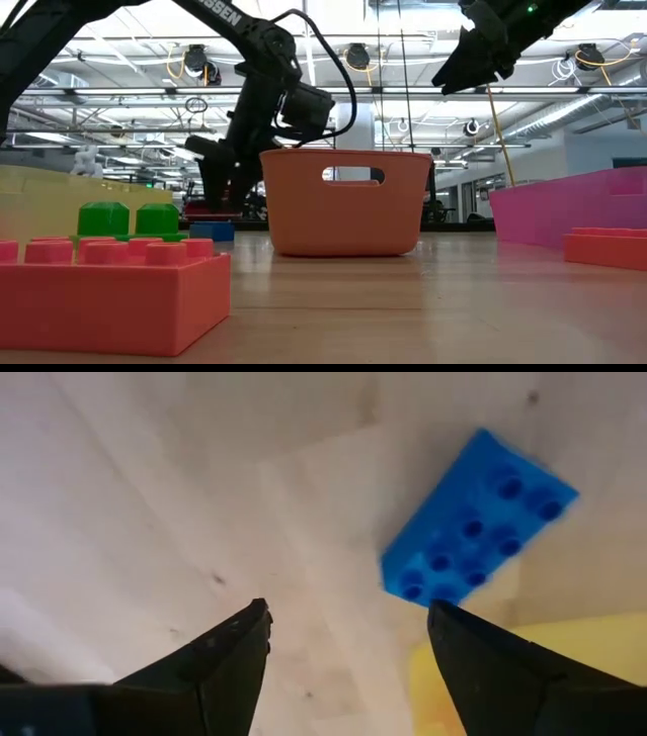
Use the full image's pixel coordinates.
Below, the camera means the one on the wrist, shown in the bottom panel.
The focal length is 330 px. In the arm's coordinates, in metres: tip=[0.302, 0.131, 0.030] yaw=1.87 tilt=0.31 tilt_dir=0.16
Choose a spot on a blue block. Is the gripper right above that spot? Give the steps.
Blue block: at (475, 524)
Where the gripper would land: (354, 551)
Gap right in the image ≈ 0.037 m
Gap up in the image ≈ 0.026 m
Image right, in the arm's axes = (cos(yaw), sin(yaw)) = (cos(1.87), sin(1.87)) = (-0.295, 0.956)
Image up, in the arm's axes = (-sin(yaw), cos(yaw)) = (-0.956, -0.295)
Move = gap right × image right + gap up × image up = 0.037 × (-0.295, 0.956) + 0.026 × (-0.956, -0.295) = (-0.036, 0.028) m
Target = tip + move = (0.302, 0.131) + (-0.036, 0.028) = (0.266, 0.159) m
Length of the move = √((-0.036)² + 0.028²) = 0.046 m
Lined up (within 0.02 m)? 0.046 ≥ 0.02, so no
